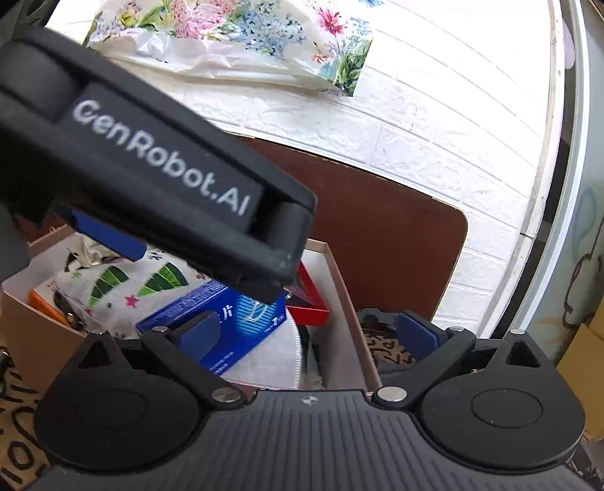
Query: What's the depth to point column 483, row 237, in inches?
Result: 19.4 inches.
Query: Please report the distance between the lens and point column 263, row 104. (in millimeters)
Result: 371 millimeters.
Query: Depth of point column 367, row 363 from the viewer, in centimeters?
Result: 17.9 centimeters.
